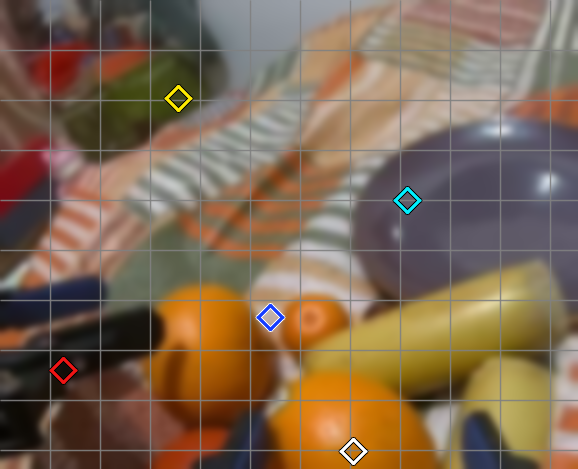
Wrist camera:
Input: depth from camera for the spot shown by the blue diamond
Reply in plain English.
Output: The camera sees the spot shown by the blue diamond at a depth of 233 millimetres.
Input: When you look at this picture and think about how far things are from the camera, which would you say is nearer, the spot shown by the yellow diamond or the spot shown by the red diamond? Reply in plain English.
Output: Of the spot shown by the yellow diamond and the spot shown by the red diamond, the shallower in depth is the spot shown by the red diamond.
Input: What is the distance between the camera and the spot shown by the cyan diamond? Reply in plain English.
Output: Measured from the camera, the spot shown by the cyan diamond is 272 millimetres away.
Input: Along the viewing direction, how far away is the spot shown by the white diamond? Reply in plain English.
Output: The image puts the spot shown by the white diamond at a depth of 103 millimetres.
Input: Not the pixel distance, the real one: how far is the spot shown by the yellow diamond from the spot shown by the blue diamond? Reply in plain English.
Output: The spot shown by the yellow diamond and the spot shown by the blue diamond are 1540 millimetres apart.
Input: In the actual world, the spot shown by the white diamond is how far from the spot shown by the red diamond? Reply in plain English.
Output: The Euclidean distance from the spot shown by the white diamond to the spot shown by the red diamond measures 91 millimetres.
